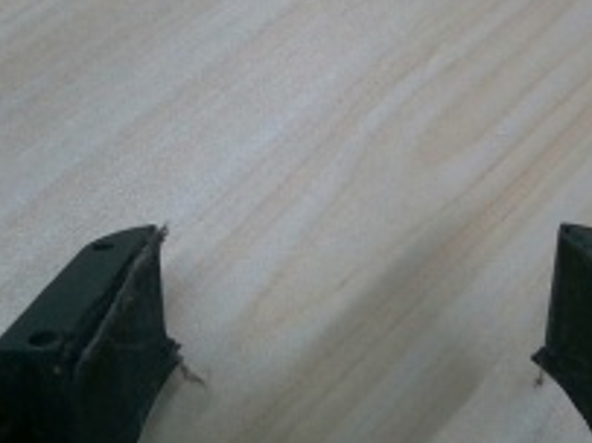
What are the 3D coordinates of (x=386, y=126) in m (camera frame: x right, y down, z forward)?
(0.019, -0.020, 0.130)

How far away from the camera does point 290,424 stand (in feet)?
0.349

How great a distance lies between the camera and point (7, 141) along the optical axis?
11.5 cm

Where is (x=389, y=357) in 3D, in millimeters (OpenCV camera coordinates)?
(17, 24, 114)

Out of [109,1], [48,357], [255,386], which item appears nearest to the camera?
[48,357]

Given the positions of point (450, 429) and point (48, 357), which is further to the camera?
point (450, 429)

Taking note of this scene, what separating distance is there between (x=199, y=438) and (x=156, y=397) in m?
0.010

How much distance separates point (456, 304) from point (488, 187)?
27mm

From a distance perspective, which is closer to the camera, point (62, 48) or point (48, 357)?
point (48, 357)

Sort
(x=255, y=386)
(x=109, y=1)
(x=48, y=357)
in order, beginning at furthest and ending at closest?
1. (x=109, y=1)
2. (x=255, y=386)
3. (x=48, y=357)

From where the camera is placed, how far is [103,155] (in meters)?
0.117

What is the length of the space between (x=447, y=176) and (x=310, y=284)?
37mm

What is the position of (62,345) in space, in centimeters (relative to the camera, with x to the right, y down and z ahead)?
(-2.3, 1.2, 6.4)

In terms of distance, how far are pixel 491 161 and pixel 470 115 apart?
0.011 metres

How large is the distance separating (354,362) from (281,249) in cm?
2.4

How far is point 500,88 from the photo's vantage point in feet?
0.456

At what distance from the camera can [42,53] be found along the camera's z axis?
0.122 meters

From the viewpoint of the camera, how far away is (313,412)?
0.108 m

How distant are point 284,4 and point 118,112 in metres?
0.044

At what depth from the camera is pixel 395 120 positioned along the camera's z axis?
0.430 ft

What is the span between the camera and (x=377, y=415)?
110 mm

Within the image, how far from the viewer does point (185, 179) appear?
119 millimetres
